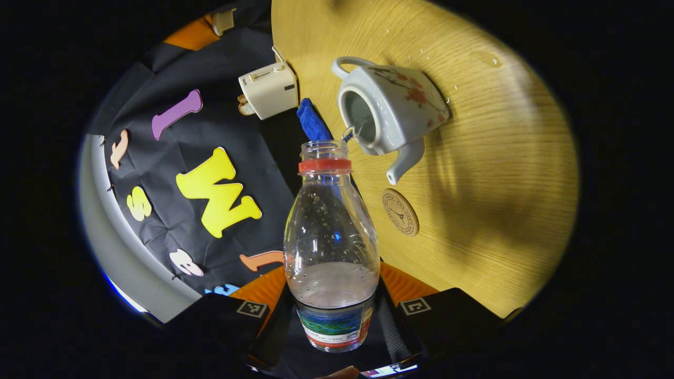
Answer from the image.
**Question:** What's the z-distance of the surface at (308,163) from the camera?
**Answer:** 9.6 centimetres

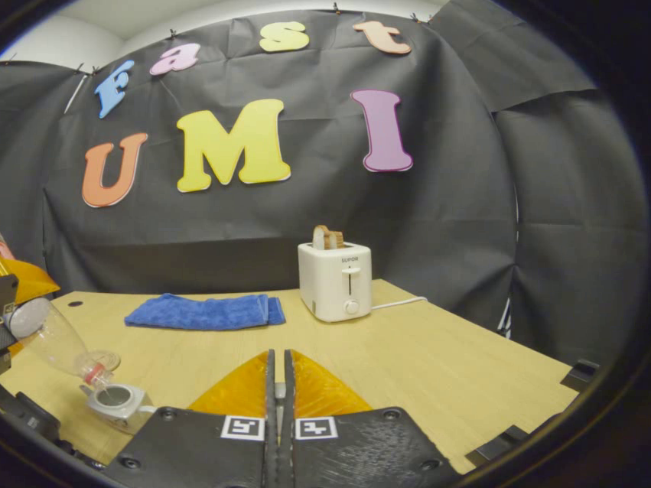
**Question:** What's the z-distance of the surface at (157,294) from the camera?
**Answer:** 70.1 centimetres

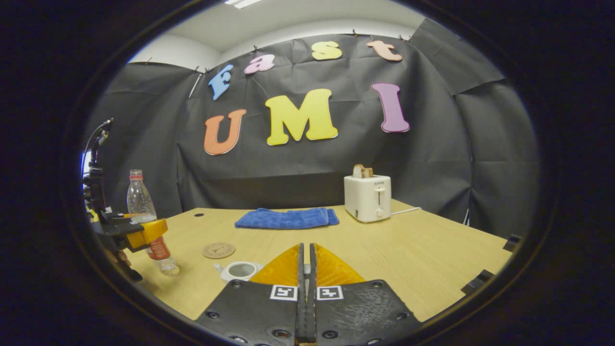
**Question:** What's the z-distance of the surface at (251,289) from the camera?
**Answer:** 6.5 centimetres

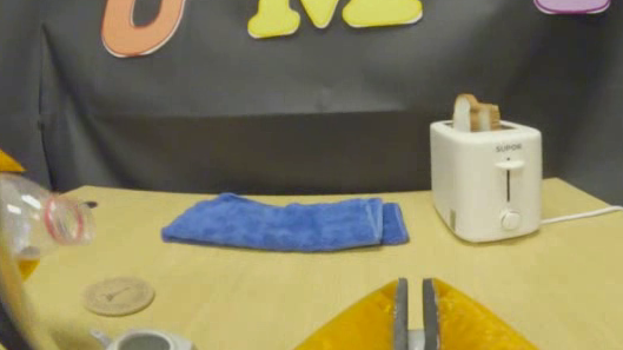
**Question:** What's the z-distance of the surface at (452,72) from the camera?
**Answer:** 64.1 centimetres

